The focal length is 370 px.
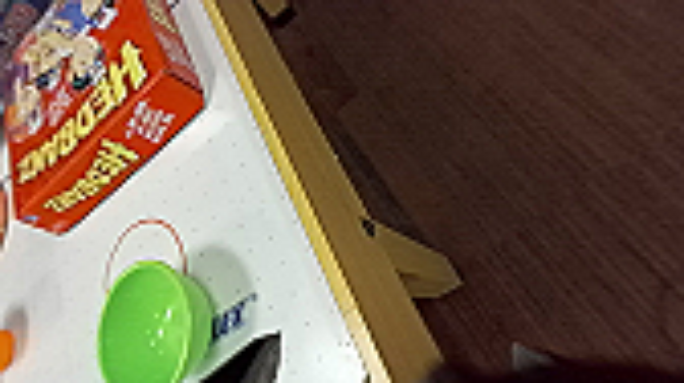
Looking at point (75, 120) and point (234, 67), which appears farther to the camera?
point (75, 120)

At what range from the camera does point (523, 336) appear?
0.860 meters

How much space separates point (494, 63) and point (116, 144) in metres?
0.942

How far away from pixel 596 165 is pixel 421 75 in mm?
514

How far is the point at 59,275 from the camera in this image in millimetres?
445

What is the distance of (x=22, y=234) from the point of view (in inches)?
19.77

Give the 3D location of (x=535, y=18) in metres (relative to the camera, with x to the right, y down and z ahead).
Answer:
(0.511, -0.456, 0.963)

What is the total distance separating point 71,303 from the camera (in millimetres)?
423

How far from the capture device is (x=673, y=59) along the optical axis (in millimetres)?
815

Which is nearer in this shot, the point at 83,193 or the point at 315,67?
the point at 83,193

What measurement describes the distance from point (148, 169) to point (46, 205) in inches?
5.05

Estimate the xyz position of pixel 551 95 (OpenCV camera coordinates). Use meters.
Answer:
(0.527, -0.240, 0.917)

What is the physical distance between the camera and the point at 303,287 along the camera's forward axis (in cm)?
28.3

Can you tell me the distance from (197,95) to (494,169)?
2.623 ft

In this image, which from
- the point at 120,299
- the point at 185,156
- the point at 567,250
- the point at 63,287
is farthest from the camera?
the point at 567,250

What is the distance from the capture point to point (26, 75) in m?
0.474

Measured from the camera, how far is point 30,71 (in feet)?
1.549

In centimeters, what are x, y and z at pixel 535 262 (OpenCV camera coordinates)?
(46.4, 17.0, 87.7)

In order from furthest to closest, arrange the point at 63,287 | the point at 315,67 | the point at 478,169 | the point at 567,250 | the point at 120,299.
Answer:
the point at 315,67, the point at 478,169, the point at 567,250, the point at 63,287, the point at 120,299

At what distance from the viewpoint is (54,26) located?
1.515ft

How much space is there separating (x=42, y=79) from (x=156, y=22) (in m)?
0.192

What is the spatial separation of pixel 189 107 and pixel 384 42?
93.3 centimetres

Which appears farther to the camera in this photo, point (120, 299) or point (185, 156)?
point (185, 156)
